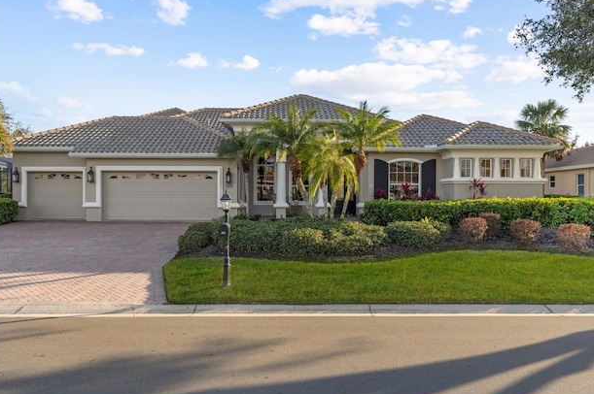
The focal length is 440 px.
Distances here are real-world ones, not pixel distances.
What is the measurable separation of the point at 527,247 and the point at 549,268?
67.3 inches

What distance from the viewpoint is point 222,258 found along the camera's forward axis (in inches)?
393

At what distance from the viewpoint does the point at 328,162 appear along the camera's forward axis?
39.1 ft

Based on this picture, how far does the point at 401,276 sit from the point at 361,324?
2470 millimetres

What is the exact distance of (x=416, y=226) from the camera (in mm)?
11159

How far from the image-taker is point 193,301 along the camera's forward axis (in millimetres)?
7510

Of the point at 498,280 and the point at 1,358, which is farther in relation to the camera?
the point at 498,280

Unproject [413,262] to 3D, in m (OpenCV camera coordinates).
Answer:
(2.51, 1.41, 9.47)

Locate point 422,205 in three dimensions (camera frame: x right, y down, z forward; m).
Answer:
(3.63, 0.24, 12.72)

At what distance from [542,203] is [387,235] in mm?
5084

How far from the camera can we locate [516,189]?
1834 cm

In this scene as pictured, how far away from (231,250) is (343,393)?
22.2 ft

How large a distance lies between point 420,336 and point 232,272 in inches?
164

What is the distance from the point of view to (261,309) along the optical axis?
23.7 ft

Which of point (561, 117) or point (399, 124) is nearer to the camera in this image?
point (399, 124)

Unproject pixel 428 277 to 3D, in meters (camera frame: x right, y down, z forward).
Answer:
(2.56, 1.56, 8.57)

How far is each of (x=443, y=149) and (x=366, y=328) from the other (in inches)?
555

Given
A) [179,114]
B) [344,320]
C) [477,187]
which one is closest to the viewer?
[344,320]

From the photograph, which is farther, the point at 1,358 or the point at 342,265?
the point at 342,265

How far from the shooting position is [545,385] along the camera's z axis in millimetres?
4425

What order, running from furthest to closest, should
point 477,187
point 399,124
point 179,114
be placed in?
point 179,114
point 477,187
point 399,124

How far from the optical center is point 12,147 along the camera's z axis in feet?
60.8

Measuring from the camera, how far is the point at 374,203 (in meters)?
13.8
